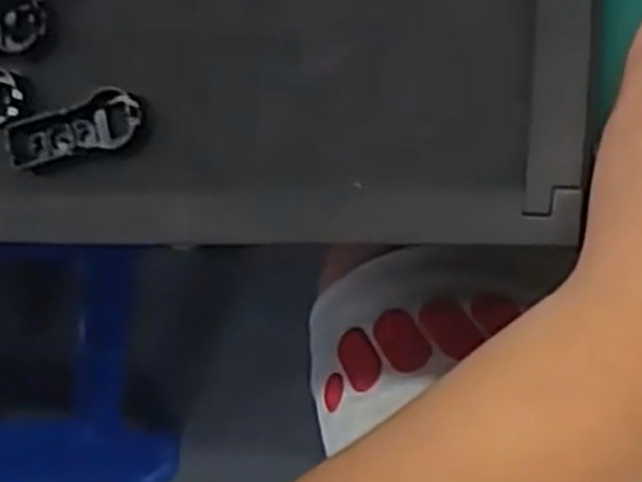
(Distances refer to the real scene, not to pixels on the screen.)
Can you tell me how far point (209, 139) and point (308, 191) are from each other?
1.71 inches

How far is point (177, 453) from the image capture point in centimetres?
121.9

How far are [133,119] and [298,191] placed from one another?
0.235ft

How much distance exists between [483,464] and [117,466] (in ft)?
3.247

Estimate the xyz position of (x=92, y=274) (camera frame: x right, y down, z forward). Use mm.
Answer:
(-238, 40, 1092)

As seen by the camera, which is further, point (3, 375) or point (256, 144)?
point (3, 375)

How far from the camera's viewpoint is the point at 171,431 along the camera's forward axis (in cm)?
120.9

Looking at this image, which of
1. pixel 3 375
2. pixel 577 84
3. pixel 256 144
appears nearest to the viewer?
pixel 577 84

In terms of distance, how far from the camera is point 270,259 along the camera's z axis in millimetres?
1256

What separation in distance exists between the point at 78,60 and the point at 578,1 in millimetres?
191

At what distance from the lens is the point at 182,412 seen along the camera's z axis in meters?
1.218

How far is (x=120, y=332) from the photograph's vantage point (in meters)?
1.128

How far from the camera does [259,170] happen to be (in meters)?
0.337

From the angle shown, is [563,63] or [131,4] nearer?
[563,63]

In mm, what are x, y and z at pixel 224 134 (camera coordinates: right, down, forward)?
(-31, -37, 347)

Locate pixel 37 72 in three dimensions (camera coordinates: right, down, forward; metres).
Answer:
(-0.102, -0.062, 0.389)

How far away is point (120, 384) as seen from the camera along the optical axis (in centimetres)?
113.7

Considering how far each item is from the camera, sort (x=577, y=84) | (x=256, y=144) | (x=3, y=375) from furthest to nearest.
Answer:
(x=3, y=375) → (x=256, y=144) → (x=577, y=84)

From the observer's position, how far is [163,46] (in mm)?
363

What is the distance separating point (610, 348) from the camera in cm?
24.5

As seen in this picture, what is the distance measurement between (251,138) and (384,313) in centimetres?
25.3

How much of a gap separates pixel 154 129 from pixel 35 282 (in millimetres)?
1047
